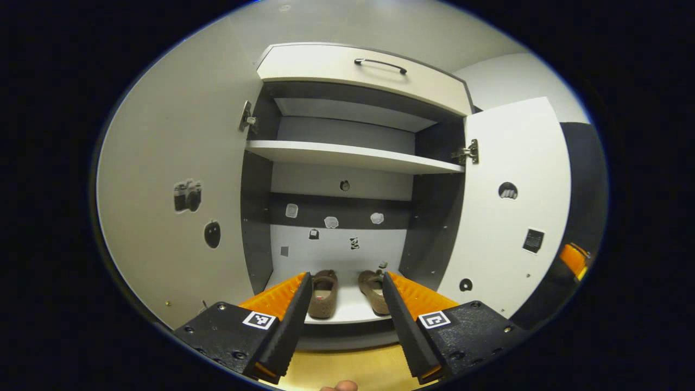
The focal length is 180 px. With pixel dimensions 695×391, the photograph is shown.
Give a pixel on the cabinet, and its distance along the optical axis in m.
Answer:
(358, 65), 0.258 m

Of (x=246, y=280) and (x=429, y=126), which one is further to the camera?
(x=429, y=126)

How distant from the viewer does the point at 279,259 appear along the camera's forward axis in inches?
21.58

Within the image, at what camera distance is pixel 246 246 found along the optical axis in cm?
31.1

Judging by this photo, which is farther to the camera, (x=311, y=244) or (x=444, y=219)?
(x=311, y=244)

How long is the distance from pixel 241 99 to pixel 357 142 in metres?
0.419

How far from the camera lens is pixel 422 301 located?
90 millimetres

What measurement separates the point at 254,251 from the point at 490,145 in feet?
1.974

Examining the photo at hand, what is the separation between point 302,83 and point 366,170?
0.379 m

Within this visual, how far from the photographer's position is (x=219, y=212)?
0.627 ft

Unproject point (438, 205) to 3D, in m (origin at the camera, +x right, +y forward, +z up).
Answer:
(0.253, 0.432, -0.022)

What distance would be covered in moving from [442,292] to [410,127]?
58.4cm

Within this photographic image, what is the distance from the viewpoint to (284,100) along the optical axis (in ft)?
1.186

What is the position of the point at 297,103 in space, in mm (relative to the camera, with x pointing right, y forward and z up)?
(-132, 389, 285)

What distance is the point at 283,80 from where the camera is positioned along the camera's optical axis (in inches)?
9.78

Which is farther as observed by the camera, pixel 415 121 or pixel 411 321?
pixel 415 121

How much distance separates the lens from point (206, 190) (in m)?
0.156

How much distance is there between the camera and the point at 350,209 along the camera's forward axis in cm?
58.0
